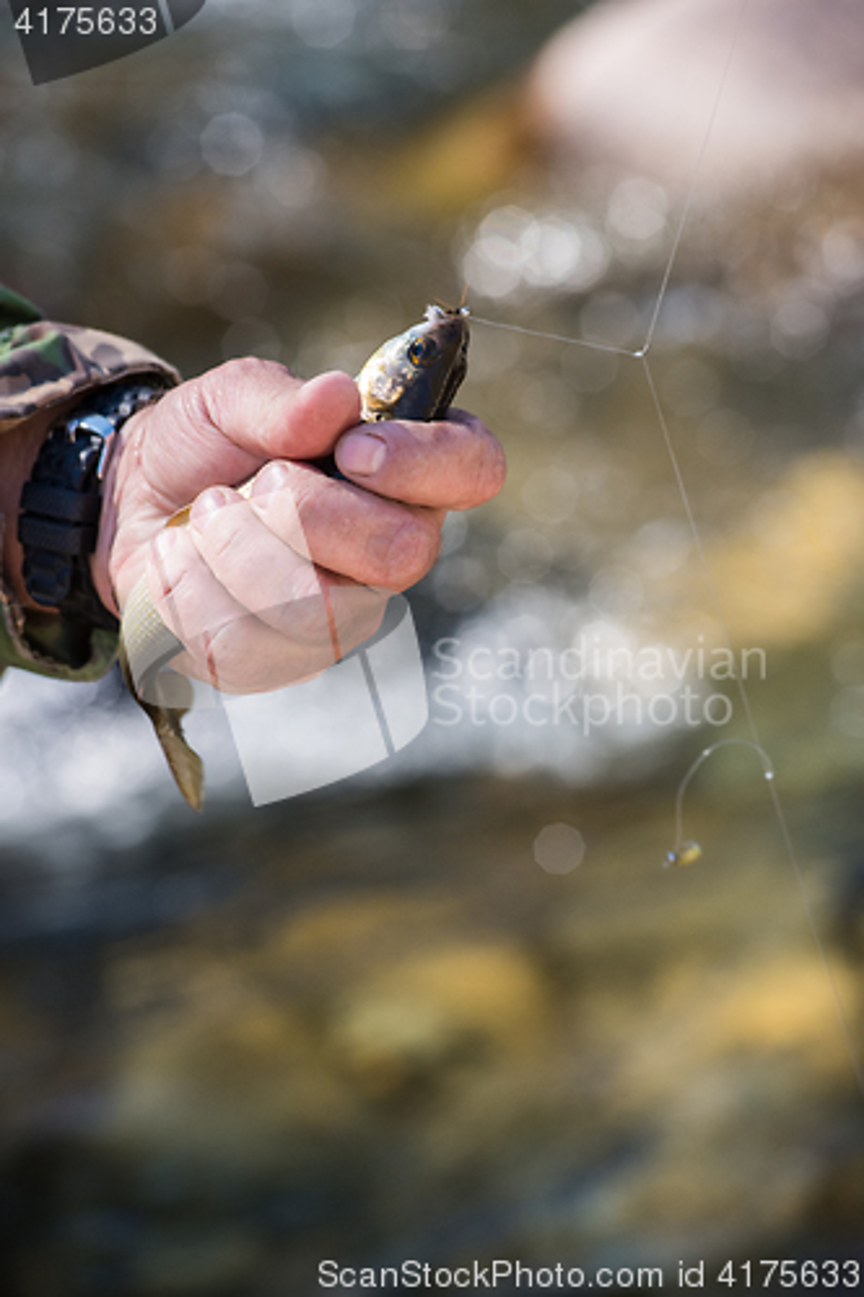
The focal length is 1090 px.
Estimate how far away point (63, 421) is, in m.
0.274
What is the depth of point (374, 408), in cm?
19.3
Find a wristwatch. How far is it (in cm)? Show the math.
Location: (73, 501)
Edge pixels: (50, 605), (105, 387)
Span in pixels = sqrt((105 - 50)**2 + (605 - 387)**2) = 225 px
True span ~ 5.5 cm
Depth = focal length * true span / span in pixels = 1090 * 5.5 / 225 = 26.6 cm
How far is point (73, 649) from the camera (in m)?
0.287
